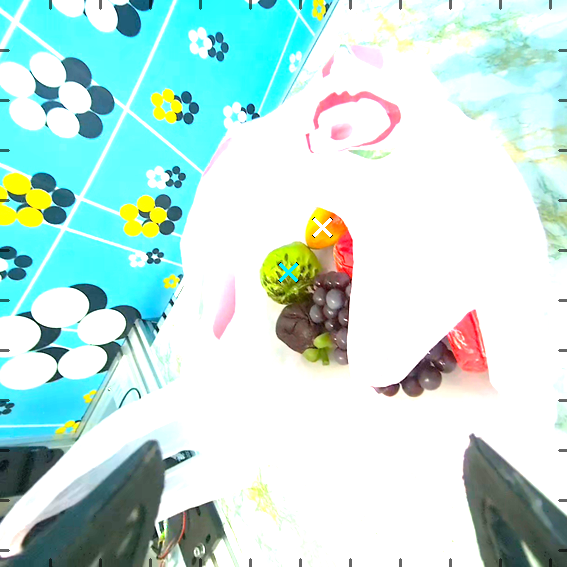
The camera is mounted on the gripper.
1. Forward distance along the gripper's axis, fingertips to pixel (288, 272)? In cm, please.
25.2
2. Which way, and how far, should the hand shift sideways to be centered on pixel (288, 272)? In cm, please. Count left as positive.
2.0
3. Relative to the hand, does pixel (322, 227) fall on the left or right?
right
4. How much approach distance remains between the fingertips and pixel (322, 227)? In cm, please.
28.3
